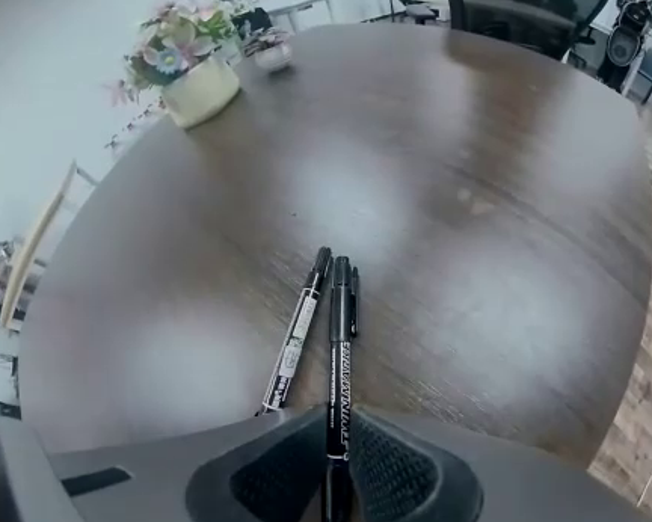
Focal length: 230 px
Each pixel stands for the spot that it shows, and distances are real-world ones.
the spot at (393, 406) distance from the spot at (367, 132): 216 millimetres
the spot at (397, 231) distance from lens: 141 millimetres
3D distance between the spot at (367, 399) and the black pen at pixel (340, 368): 22 millimetres
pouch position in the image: not in frame
